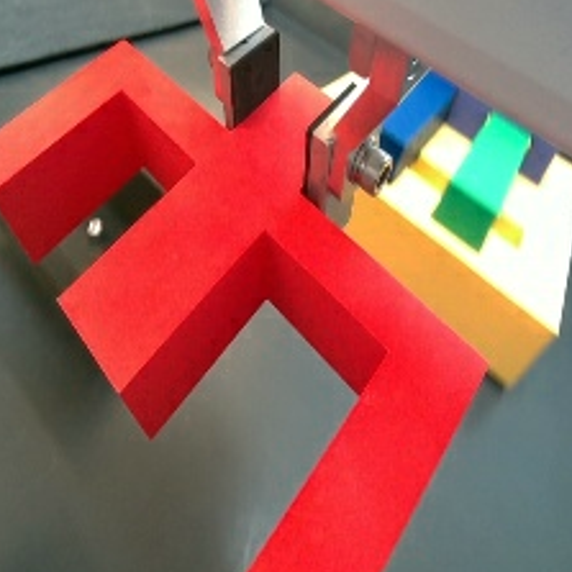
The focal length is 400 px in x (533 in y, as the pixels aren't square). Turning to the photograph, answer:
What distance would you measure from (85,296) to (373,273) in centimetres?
8.6

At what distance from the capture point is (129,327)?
111 mm

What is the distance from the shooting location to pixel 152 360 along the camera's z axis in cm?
10.9

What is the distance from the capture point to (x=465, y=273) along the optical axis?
0.29 m

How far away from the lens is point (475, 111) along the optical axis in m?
0.39

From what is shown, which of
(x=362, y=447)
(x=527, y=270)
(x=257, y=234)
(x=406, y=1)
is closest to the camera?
(x=406, y=1)

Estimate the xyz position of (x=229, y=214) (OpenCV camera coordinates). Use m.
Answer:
(-0.018, -0.017, 0.129)

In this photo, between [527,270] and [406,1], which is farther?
[527,270]

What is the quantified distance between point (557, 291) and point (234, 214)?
0.27 metres

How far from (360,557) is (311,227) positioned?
0.07 meters

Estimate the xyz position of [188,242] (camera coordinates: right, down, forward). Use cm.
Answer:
(-3.1, -1.0, 12.4)

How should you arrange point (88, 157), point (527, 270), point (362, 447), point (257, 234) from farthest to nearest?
point (527, 270) > point (88, 157) > point (257, 234) > point (362, 447)

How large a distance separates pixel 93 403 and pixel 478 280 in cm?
25.5

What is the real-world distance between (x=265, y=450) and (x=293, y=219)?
0.437 ft

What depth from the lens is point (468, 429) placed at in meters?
0.28

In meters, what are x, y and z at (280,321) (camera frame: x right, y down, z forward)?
(-0.004, 0.019, 0.284)

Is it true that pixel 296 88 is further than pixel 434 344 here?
Yes

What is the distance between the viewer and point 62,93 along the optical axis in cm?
15.1

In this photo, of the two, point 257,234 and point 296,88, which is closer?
point 257,234

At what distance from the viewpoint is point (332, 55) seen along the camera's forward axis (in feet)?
1.88

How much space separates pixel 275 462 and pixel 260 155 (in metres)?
0.14

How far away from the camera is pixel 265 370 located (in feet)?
0.85

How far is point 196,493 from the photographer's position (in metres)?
0.21
